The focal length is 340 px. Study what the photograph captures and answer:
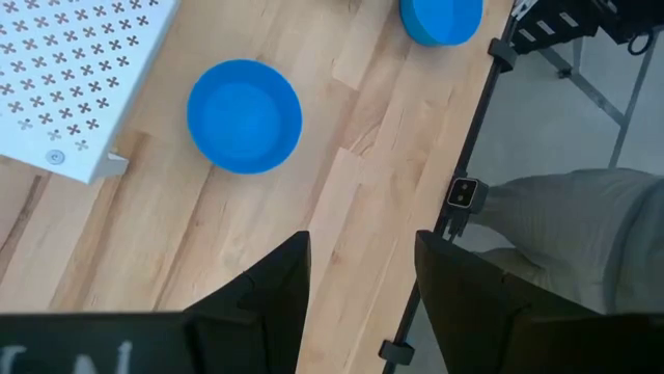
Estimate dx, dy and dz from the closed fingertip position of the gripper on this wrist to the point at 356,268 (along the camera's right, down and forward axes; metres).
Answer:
(0.020, 0.091, 0.364)

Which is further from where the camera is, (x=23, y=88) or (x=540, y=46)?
(x=540, y=46)

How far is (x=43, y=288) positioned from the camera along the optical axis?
333mm

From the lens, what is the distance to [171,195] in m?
0.374

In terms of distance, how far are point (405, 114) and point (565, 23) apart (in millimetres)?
457

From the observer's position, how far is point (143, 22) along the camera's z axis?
0.235 m

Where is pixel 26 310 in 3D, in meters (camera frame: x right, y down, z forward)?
(-0.305, 0.119, 0.329)

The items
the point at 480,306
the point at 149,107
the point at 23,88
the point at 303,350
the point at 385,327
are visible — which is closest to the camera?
the point at 480,306

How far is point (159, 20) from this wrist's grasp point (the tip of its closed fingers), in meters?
0.234

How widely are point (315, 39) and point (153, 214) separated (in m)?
0.286

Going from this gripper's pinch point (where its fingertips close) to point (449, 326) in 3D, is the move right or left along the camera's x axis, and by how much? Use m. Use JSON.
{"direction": "right", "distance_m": 0.018}

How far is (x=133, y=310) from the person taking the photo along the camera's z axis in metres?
0.367

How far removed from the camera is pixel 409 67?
1.588ft

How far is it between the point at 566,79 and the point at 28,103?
2.238 metres

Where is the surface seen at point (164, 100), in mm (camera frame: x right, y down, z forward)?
(-186, -98, 364)

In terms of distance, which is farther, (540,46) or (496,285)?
(540,46)

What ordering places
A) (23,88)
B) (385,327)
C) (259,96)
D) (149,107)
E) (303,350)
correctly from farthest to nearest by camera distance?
1. (385,327)
2. (303,350)
3. (259,96)
4. (149,107)
5. (23,88)

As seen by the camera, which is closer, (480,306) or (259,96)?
(480,306)

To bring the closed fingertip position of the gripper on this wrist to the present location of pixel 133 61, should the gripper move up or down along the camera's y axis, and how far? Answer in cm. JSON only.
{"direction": "up", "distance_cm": 10.9}

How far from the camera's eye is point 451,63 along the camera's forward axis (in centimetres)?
51.4

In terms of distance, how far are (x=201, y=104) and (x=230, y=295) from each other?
347mm

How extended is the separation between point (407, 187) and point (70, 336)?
0.482 m

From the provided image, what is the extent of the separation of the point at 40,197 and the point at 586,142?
238.2 cm

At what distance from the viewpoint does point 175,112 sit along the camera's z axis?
0.369 meters

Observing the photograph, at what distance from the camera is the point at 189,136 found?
0.376m

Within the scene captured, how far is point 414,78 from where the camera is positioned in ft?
1.603

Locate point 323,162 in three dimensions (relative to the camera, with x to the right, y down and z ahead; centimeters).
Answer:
(-1.5, -3.6, 44.2)
